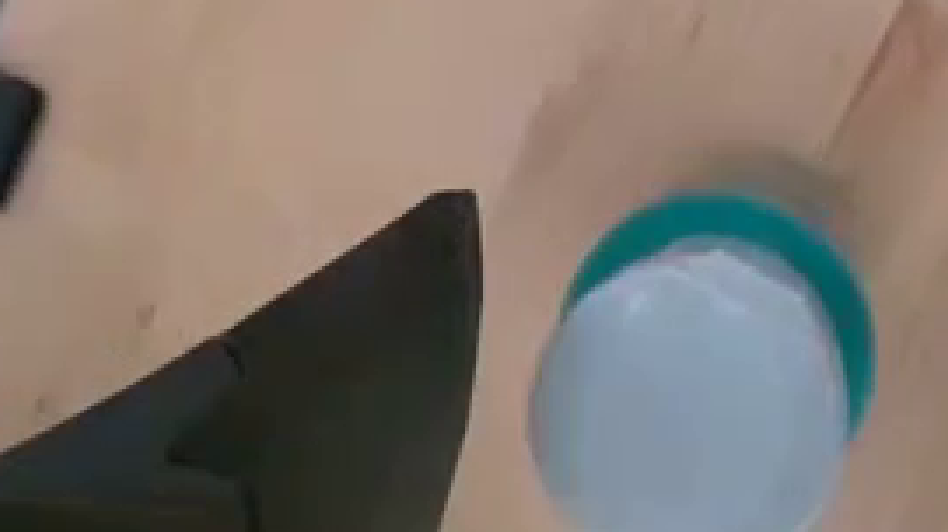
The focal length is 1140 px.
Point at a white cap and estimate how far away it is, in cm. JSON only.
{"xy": [701, 379], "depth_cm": 9.5}
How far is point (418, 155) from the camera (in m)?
0.200
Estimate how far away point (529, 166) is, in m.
0.197
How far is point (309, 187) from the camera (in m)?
0.204
